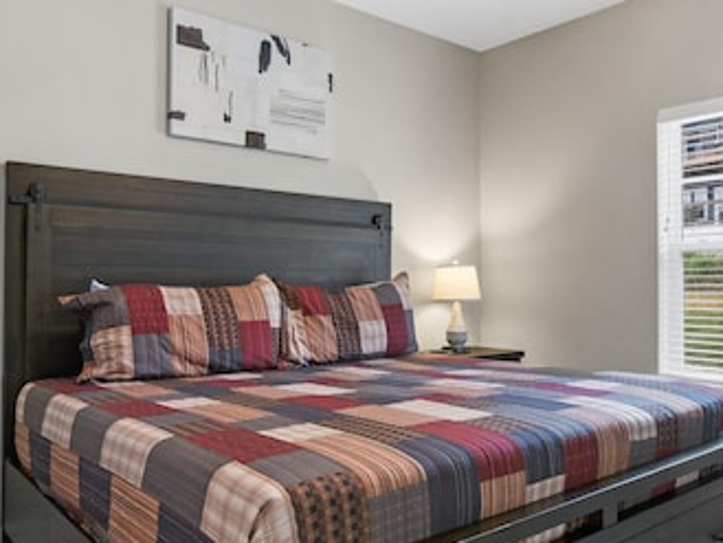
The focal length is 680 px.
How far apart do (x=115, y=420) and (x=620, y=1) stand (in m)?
3.47

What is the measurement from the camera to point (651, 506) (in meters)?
1.86

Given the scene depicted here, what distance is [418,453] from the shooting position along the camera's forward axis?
144 cm

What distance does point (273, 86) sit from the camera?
143 inches

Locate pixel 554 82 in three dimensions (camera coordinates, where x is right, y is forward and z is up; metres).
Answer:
(1.22, 4.18, 1.18)

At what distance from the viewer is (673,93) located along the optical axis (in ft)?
11.7

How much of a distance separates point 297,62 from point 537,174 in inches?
64.9

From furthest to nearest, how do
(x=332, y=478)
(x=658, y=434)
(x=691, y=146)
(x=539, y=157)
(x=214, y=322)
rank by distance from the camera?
(x=539, y=157), (x=691, y=146), (x=214, y=322), (x=658, y=434), (x=332, y=478)

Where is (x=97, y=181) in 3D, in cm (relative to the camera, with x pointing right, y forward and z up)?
(-112, 303, 39)

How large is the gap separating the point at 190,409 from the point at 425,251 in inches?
103

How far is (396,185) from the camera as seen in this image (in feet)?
13.9

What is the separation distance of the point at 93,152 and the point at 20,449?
1.29 metres

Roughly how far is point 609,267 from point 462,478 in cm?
274

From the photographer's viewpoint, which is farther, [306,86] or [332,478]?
[306,86]

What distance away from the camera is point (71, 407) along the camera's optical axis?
85.0 inches

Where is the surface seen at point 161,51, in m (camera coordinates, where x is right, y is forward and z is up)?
(-0.93, 3.30, 1.03)

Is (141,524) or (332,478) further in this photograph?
(141,524)

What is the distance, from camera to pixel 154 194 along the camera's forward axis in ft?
10.4

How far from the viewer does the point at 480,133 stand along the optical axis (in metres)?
4.70

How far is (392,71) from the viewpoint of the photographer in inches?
166

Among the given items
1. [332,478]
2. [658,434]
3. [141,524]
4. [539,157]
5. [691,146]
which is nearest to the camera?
[332,478]

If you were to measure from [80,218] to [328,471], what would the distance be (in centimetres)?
210
